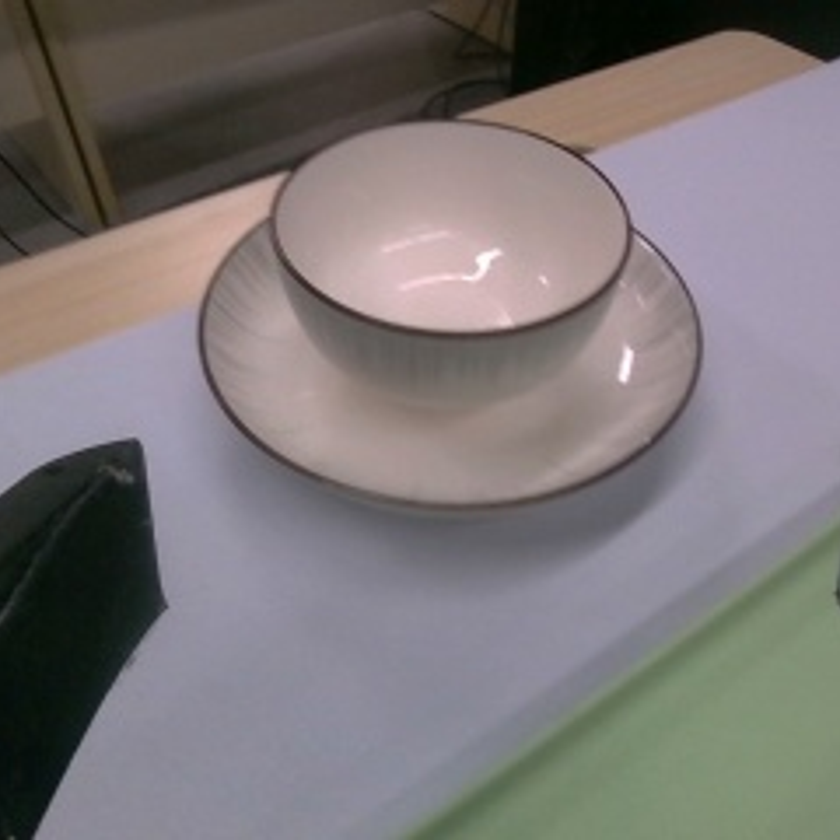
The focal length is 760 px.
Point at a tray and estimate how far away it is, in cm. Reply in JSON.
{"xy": [768, 736], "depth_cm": 20.7}
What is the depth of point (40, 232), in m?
1.42
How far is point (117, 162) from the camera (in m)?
1.52
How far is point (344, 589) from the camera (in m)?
0.24
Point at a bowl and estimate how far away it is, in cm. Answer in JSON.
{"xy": [453, 225], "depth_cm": 29.1}
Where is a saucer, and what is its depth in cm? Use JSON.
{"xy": [519, 449], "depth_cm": 26.9}
